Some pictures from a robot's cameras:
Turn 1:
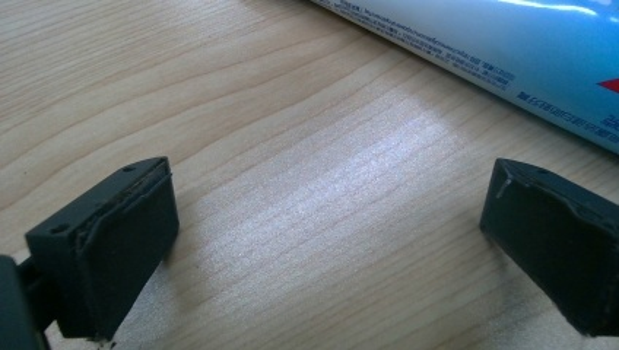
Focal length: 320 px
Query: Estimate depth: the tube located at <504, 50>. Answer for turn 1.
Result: 99 mm.
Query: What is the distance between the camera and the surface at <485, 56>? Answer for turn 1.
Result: 103 mm.
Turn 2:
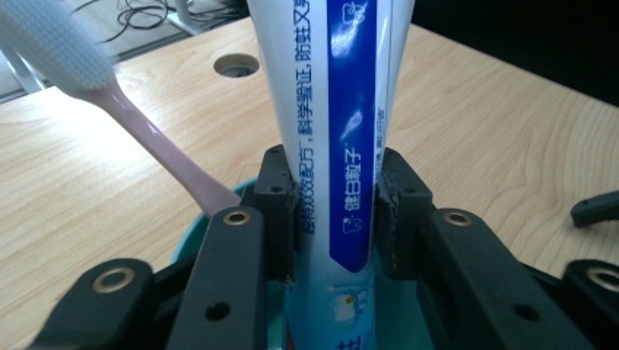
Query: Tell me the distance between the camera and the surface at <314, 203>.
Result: 85 mm.
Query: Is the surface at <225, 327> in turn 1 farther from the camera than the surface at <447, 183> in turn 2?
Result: No.
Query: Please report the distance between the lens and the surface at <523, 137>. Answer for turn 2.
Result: 297 mm.
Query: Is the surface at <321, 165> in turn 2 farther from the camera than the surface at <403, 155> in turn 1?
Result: No.
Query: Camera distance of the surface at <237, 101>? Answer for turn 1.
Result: 115 mm.
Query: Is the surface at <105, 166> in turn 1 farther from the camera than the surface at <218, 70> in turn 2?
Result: No.
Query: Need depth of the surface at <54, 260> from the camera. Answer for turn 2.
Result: 191 mm.
